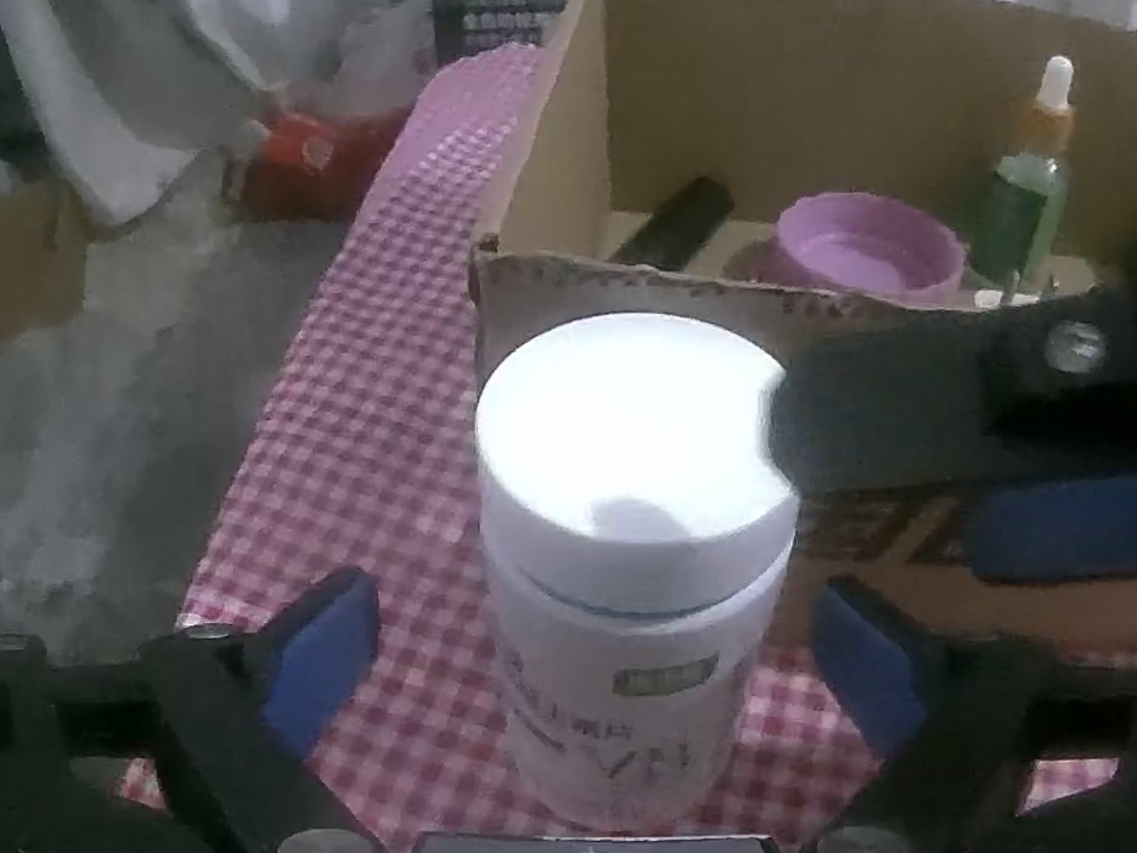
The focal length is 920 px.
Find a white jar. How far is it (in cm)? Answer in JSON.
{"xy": [636, 497], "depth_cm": 12.3}
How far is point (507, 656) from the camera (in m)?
0.15
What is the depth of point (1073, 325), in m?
0.07
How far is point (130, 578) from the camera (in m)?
0.77
